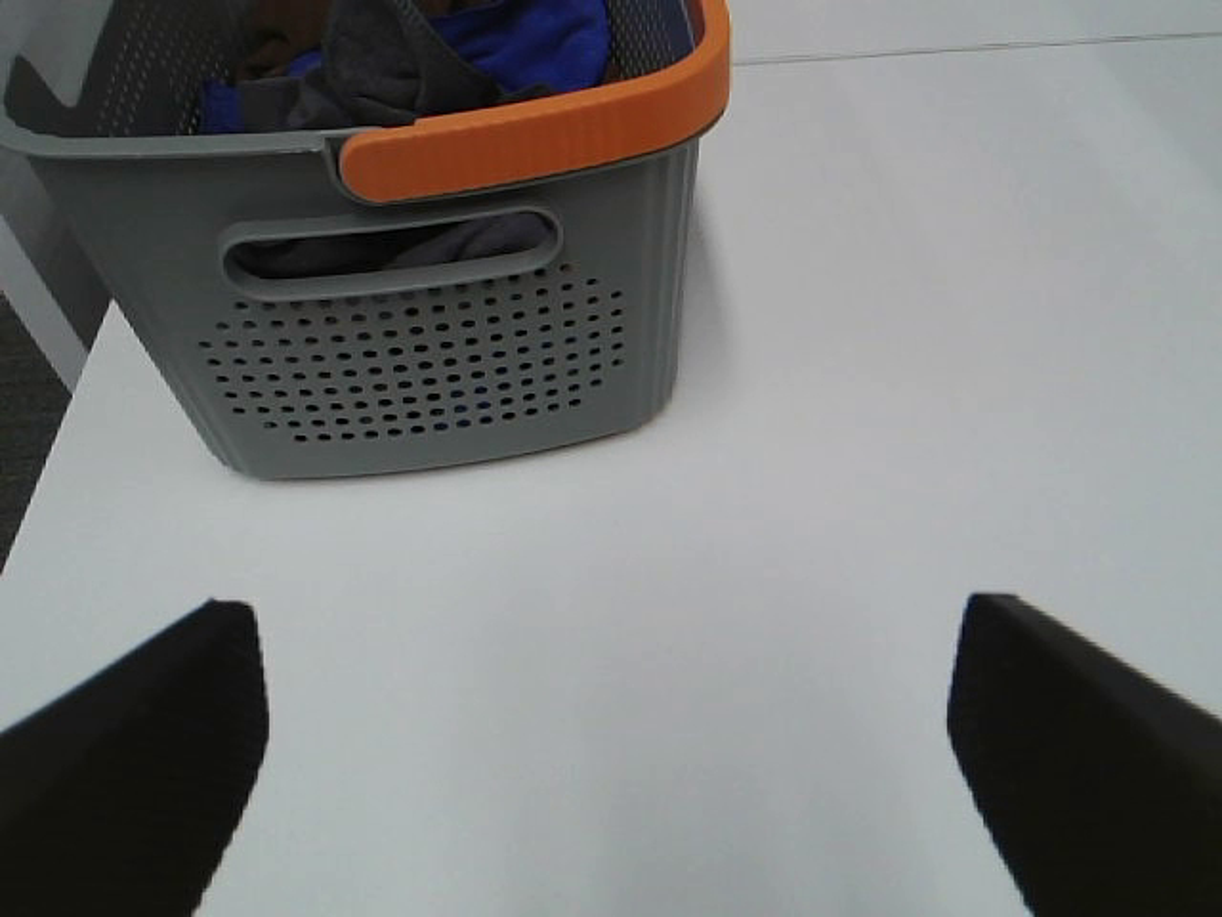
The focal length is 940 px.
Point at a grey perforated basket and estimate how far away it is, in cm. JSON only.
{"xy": [541, 348], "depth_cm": 39.7}
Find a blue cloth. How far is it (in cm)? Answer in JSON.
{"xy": [527, 42], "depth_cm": 57.3}
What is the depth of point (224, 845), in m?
0.110
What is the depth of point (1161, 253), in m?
0.545
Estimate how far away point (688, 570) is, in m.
0.416
